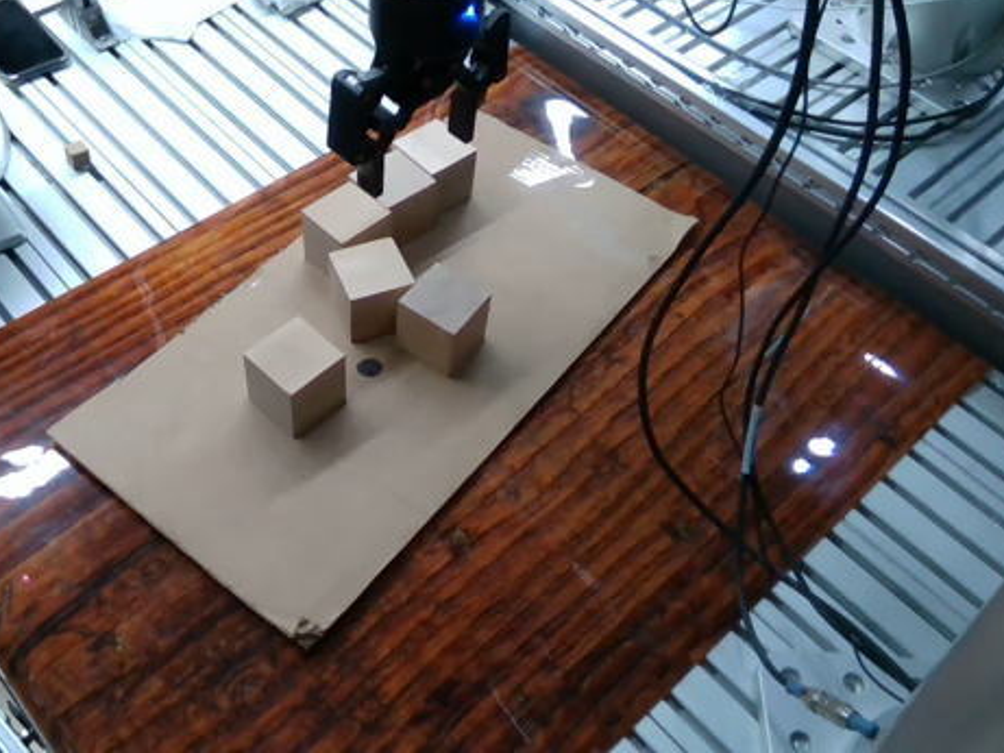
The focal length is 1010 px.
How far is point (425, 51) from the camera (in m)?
0.629
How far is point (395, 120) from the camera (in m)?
0.669
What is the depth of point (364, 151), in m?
0.684
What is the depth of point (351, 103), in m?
0.643
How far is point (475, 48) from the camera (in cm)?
72.4
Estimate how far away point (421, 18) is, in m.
0.612
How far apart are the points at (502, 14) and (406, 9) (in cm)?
10.3
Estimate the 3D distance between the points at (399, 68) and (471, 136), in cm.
12.1
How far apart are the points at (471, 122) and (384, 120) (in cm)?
9.6
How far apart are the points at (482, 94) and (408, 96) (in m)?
0.086
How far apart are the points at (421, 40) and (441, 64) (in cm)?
5.3
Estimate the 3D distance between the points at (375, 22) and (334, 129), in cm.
7.4
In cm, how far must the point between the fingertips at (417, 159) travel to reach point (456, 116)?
4.6
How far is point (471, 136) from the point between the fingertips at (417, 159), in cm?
4.7
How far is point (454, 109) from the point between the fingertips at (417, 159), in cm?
4.8
